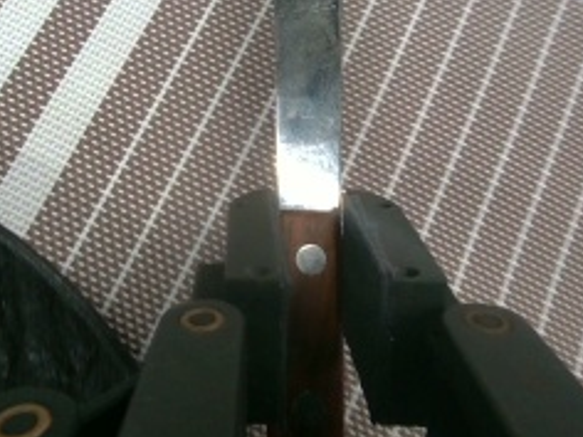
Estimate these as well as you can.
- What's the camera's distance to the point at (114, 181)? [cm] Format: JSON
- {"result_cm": 12.9}
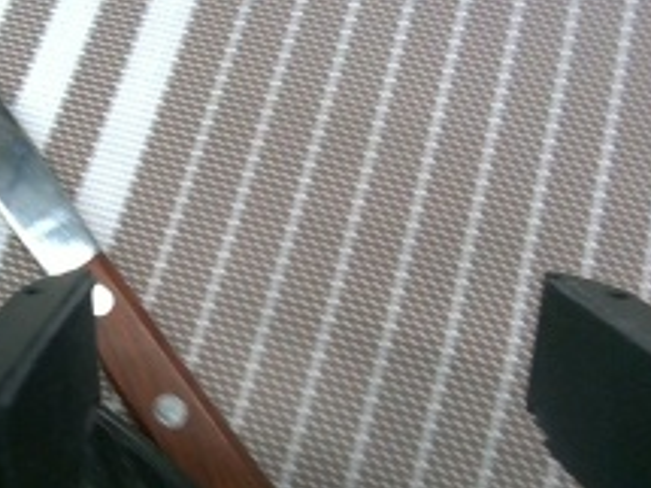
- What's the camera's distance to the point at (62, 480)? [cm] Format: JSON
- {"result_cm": 7.7}
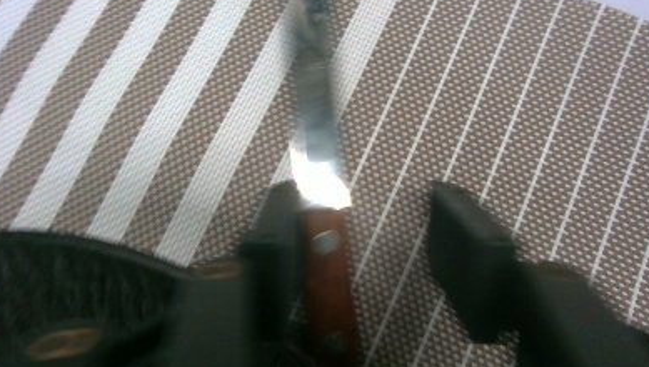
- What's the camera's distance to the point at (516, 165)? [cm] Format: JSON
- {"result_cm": 11.4}
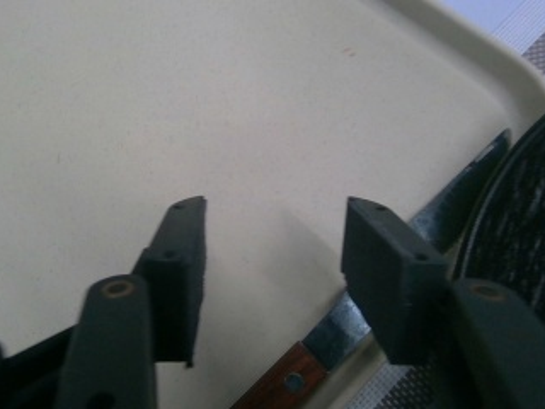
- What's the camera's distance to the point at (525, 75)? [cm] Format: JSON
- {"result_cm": 14.2}
